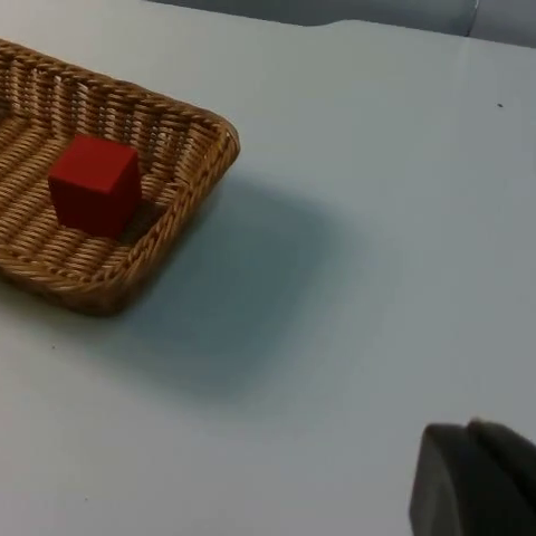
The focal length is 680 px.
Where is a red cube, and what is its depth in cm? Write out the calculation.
Position in the image: (95, 184)
Endpoints: (83, 230), (106, 141)
Size in the image = √((106 − 83)² + (230 − 141)²) = 92 px
Actual size ≈ 6.9 cm
Depth = focal length × actual size ÷ size in the image = 680 × 6.9 ÷ 92 = 51.0 cm
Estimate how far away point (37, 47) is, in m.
0.689
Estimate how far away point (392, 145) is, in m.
0.618
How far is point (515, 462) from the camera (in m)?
0.103
